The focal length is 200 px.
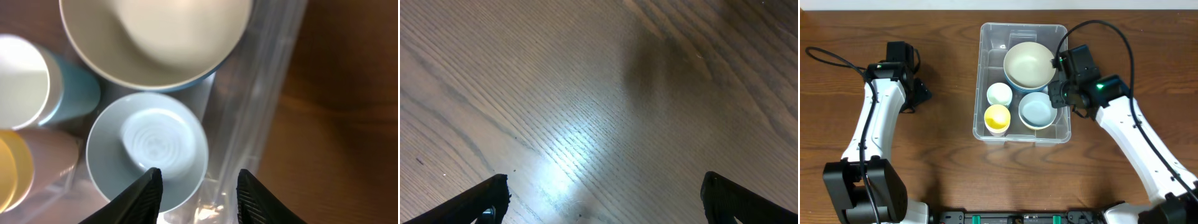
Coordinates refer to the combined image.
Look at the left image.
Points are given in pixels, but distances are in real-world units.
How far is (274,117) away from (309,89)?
0.059 m

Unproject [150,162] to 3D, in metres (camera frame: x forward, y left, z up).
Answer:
(0.249, 0.058, -0.064)

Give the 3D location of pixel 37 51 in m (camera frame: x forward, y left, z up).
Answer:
(0.160, 0.128, 0.048)

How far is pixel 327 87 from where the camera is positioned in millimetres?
262

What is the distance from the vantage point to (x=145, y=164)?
24.9 cm

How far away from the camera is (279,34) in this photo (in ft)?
0.871

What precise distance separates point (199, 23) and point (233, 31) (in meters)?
0.071

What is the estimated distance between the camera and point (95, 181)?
198mm

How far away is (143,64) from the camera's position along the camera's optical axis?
8.79 inches

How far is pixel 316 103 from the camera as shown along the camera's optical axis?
262 millimetres

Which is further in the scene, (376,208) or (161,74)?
(376,208)

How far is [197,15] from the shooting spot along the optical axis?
232 millimetres

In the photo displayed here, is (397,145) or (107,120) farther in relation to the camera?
(397,145)

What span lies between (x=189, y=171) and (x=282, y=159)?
122 mm

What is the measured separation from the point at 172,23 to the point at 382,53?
274 mm

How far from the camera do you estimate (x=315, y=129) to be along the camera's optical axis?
261 millimetres
